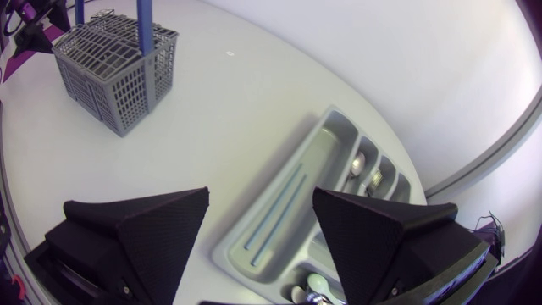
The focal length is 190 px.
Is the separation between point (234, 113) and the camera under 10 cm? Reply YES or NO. NO
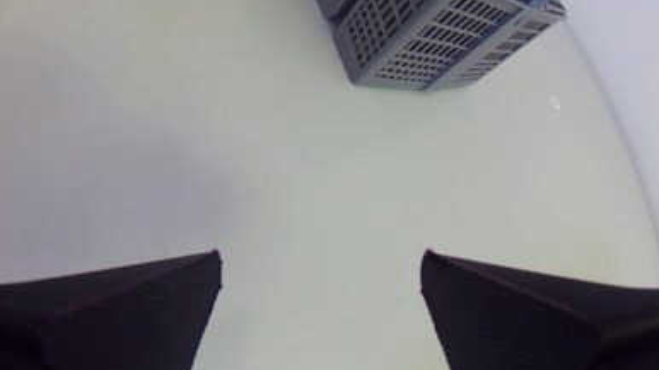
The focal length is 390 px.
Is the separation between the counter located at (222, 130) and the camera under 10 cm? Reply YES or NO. NO
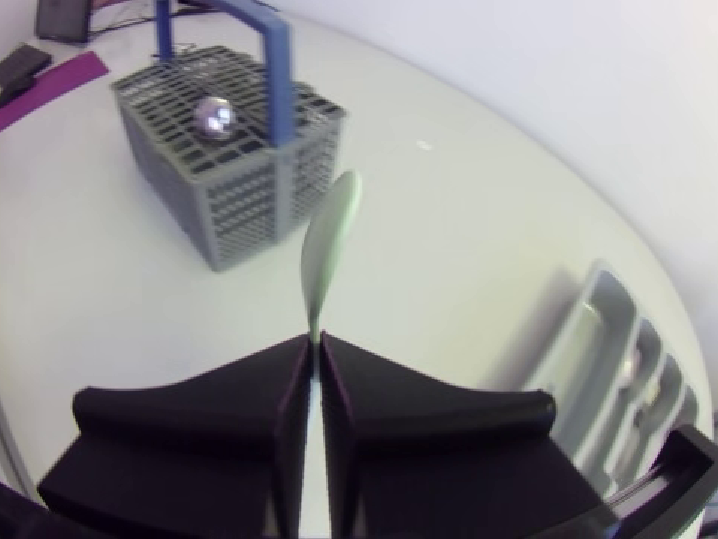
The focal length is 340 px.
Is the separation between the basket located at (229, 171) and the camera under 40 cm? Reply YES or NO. YES
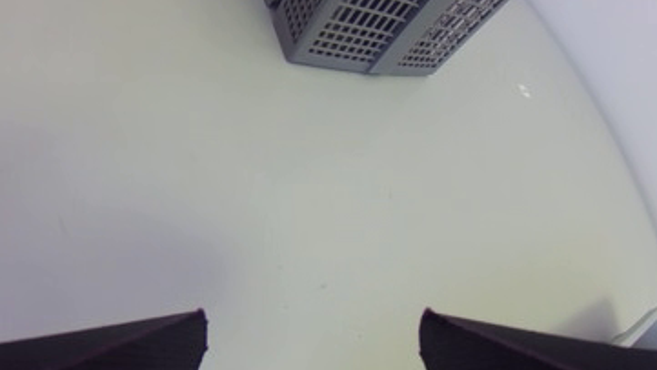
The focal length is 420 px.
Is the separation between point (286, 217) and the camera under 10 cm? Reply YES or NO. NO
